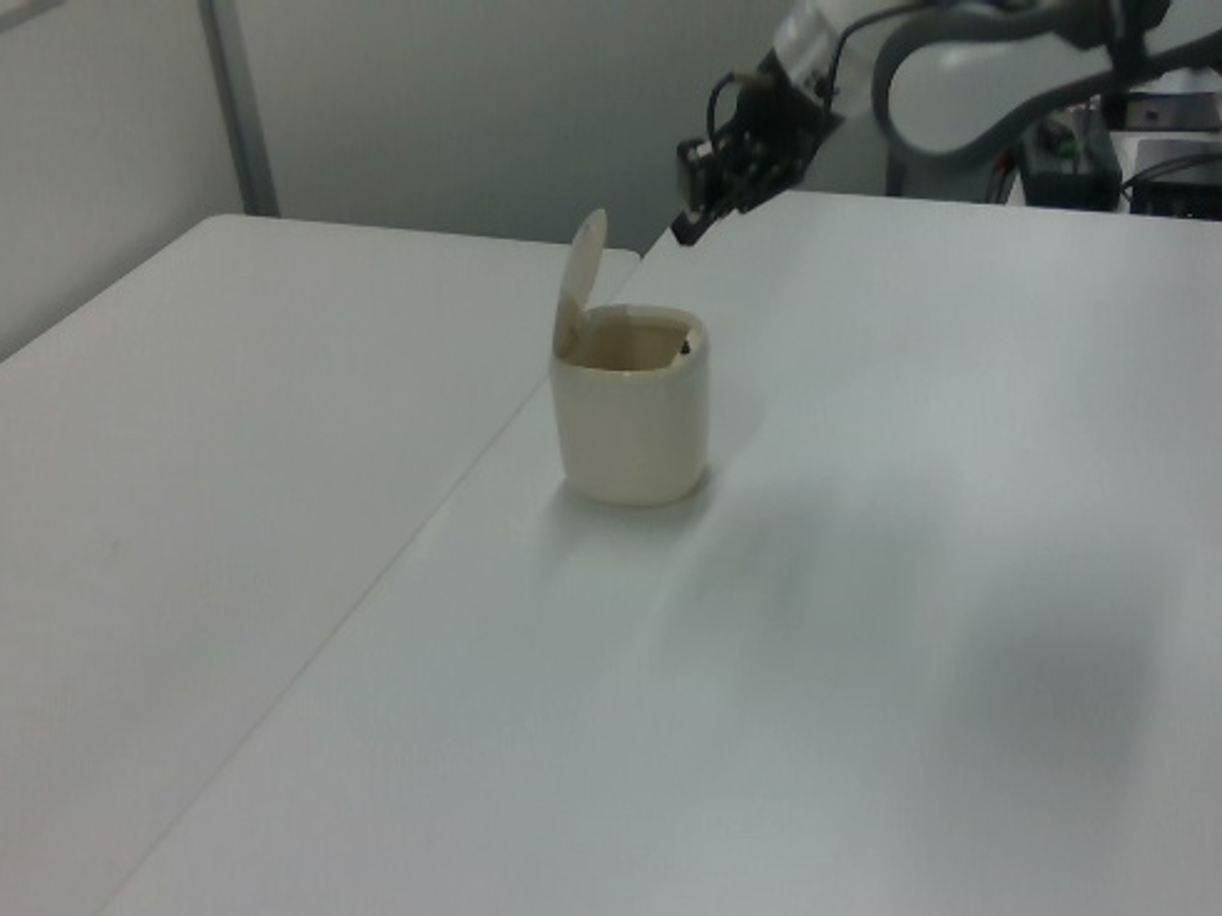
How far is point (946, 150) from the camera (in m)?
0.96
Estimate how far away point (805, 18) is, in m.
1.05
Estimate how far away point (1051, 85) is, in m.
0.91
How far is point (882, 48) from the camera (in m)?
1.03
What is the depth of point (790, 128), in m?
1.10
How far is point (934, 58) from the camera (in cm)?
92.8
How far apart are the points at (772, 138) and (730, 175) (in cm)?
5.7
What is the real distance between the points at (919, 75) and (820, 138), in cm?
17.7
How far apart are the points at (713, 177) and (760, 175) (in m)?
0.04
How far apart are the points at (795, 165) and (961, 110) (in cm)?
27.3
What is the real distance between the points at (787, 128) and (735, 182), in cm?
7.0
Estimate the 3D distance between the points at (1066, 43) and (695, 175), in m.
0.31
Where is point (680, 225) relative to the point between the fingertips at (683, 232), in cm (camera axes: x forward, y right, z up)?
-1.6, -0.3, 0.2
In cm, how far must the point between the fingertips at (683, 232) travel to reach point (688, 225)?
2.3
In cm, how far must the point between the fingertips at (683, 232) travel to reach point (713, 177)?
6.5
